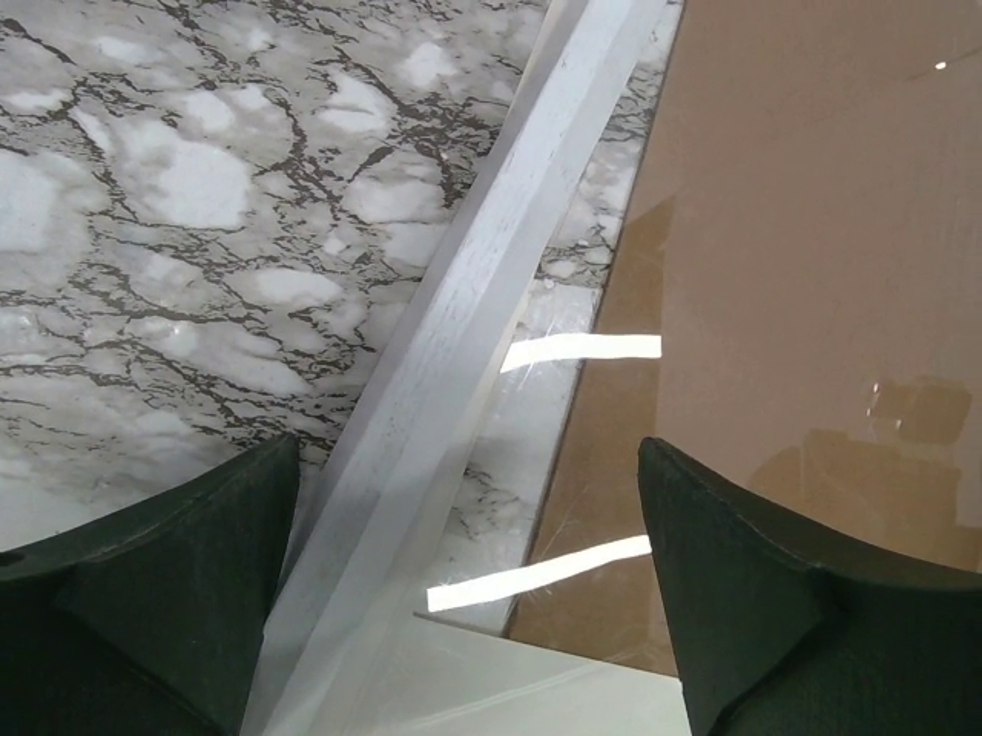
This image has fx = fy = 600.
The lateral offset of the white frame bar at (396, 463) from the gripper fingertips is 1.9 cm to the left.
